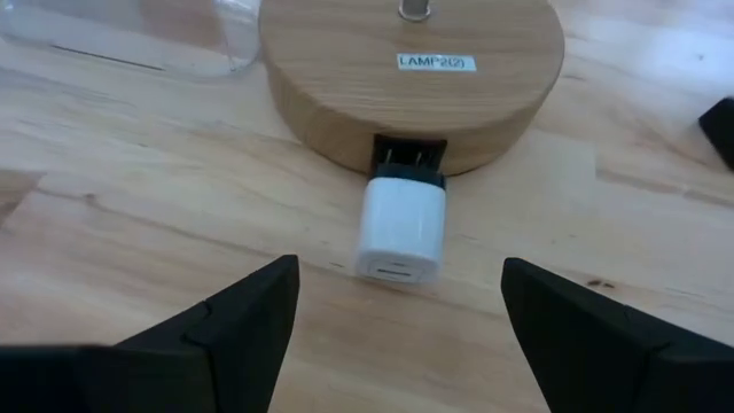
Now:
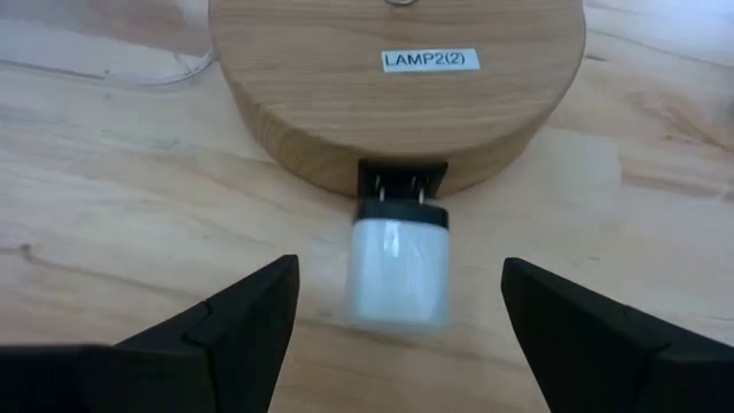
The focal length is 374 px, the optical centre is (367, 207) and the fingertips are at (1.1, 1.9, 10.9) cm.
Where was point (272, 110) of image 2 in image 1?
[306, 91]
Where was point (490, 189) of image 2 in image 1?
[484, 175]
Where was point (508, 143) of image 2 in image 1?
[500, 131]
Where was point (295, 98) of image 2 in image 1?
[325, 83]
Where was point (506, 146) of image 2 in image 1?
[498, 133]
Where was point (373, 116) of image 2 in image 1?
[388, 101]
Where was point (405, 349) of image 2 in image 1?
[406, 296]
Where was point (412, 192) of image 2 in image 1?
[417, 163]
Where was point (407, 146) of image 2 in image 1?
[415, 124]
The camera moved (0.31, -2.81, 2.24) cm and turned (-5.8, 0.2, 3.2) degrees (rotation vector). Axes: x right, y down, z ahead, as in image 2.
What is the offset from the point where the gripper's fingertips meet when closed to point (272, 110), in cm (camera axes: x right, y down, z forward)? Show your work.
Match in image 1: (306, 91)
Lens distortion: small
With the camera's turn undone = (306, 91) rotated by (5.8, -0.2, -3.2) degrees = (295, 52)
Parallax in y = 52 - 110 = -58 px
Pixels from centre = 52 - 207 = -155 px
Depth = (focal length * move down - pixels from centre * move ahead) / parallax = (374 * (-2.81) - (-155) * 2.24) / (-58) = (-1050.94 - (-347.2)) / (-58) = -703.74 / (-58) = 12.1 cm
Right of the camera = (x - centre x) * depth / focal length = (272 - 367) * 12.1 / 374 = -3.1 cm
Down from the camera = (y - centre y) * depth / focal length = (110 - 207) * 12.1 / 374 = -3.1 cm
Offset = (right, down, depth) - fingertips = (-3.1, -3.1, 12.1) - (1.1, 1.9, 10.9) = (-4.2, -5.0, 1.2) cm
Between the fingers? no
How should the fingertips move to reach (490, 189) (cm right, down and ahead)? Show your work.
Match in image 1: (484, 175)
Lens distortion: small
With the camera's turn undone = (484, 175) rotated by (5.8, -0.2, -3.2) degrees = (481, 130)
Parallax in y = 130 - 189 = -59 px
Pixels from centre = 130 - 207 = -77 px
Depth = (focal length * move down - pixels from centre * move ahead) / parallax = (374 * (-2.81) - (-77) * 2.24) / (-59) = (-1050.94 - (-172.48)) / (-59) = -878.46 / (-59) = 14.9 cm
Right of the camera = (x - centre x) * depth / focal length = (490 - 367) * 14.9 / 374 = 4.9 cm
Down from the camera = (y - centre y) * depth / focal length = (189 - 207) * 14.9 / 374 = -0.7 cm
Offset = (right, down, depth) - fingertips = (4.9, -0.7, 14.9) - (1.1, 1.9, 10.9) = (3.8, -2.6, 4.0) cm
Between the fingers? no
